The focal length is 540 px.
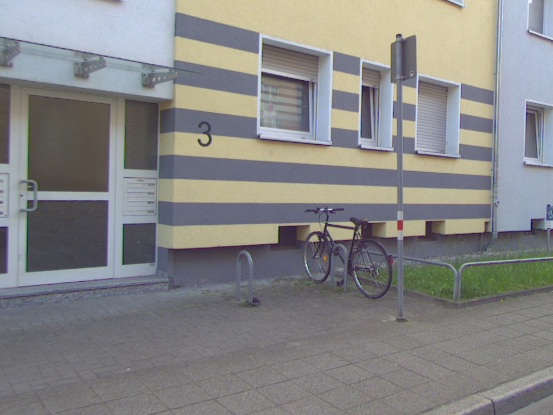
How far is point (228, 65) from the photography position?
707 cm

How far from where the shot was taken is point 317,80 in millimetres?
8228

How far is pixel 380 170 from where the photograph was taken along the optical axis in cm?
868

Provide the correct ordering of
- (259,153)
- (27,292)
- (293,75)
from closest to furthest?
(27,292) < (259,153) < (293,75)

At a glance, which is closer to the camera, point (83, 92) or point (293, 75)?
point (83, 92)

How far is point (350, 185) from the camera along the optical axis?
8.34 metres

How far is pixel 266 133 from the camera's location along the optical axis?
7753 mm

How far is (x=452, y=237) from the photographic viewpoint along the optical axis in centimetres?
1005

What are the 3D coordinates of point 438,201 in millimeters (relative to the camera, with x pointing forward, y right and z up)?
(9541, 2971, 109)

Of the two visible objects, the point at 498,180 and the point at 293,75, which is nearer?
the point at 293,75

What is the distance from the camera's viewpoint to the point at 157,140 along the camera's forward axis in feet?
23.1

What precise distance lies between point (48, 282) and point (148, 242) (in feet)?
3.96

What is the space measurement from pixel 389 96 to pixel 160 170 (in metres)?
4.03

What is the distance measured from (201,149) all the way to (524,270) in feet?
16.4

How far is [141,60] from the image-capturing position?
6.47m

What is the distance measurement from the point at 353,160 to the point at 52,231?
430 centimetres

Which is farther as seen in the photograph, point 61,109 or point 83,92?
point 61,109

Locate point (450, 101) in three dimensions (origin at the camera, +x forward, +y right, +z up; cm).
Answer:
(995, 335, 196)

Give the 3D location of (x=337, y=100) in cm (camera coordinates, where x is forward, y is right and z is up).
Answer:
(809, 93, 157)

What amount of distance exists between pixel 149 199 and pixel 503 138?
7.34 meters

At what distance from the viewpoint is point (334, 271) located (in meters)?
7.10

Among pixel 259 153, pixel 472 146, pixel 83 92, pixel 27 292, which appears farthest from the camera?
pixel 472 146

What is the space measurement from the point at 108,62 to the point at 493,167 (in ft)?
24.9
